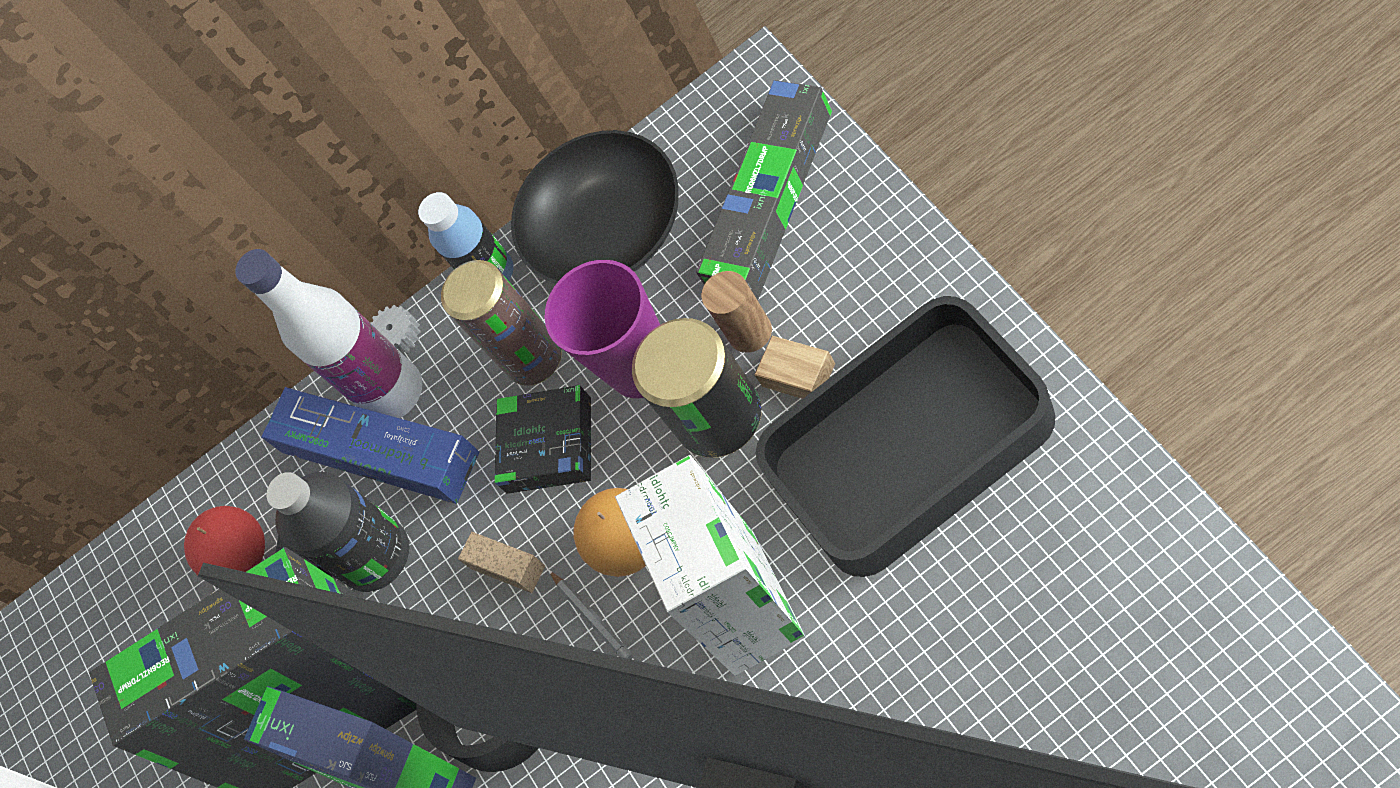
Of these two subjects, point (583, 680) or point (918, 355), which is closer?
point (583, 680)

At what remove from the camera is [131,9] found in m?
1.546

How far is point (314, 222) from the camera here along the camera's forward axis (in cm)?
185.2

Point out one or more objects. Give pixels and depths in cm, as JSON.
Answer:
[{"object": "can", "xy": [697, 387], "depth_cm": 132.8}]

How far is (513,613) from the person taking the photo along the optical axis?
1.423 m

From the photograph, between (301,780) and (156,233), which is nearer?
(301,780)

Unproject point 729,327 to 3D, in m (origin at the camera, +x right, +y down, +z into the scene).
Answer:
(0.023, -0.053, 1.415)

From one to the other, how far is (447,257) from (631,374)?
207 mm

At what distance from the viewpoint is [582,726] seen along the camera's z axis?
3.510 feet

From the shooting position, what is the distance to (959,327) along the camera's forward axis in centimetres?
140.2

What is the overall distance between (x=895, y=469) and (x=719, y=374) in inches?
6.25

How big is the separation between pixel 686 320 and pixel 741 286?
6.6 cm

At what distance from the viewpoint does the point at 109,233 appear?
1711 millimetres

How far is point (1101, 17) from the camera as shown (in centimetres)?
237.5

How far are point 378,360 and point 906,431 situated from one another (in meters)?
0.440

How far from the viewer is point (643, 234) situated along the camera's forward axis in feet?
5.020

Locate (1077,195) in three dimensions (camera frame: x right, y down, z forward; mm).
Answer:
(483, -254, 2276)
